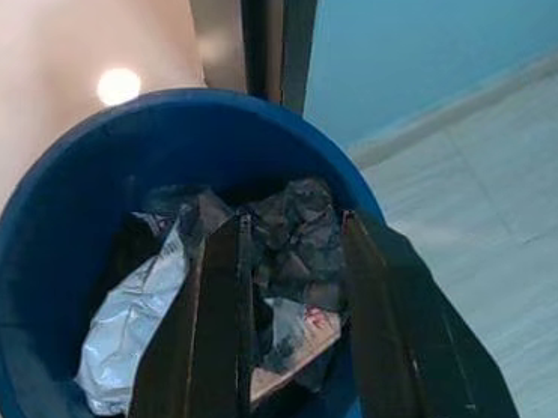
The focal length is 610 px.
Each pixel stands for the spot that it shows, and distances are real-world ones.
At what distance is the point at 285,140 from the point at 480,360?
1.308ft

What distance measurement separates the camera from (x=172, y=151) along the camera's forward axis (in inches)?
20.52

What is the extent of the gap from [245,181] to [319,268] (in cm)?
10.6

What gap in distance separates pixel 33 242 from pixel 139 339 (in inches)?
5.00

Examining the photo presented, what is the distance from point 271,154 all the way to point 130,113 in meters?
0.117

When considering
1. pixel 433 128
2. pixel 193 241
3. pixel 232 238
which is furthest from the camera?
pixel 433 128

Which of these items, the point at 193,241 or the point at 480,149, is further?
the point at 480,149

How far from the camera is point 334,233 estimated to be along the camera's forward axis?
478 millimetres

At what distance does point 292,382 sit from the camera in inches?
21.28

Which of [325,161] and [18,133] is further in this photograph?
[18,133]

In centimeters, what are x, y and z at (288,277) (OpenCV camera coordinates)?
(0.7, 5.4, 49.9)

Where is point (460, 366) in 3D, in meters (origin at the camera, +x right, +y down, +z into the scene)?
(0.021, 0.018, 0.076)

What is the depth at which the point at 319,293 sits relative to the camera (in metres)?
0.494

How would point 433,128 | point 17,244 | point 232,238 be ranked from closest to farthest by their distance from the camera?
point 232,238
point 17,244
point 433,128

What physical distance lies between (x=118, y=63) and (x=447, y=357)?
30.96 inches

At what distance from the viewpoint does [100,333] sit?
517mm

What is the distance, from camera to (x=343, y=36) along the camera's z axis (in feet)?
1.405

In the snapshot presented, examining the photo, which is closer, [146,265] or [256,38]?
[256,38]

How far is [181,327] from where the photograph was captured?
0.080 meters

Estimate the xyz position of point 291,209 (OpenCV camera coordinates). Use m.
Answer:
(0.009, 0.000, 0.486)

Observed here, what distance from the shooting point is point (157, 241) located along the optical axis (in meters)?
0.576

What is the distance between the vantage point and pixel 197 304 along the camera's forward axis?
8.2 centimetres

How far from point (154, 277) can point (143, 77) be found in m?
0.354
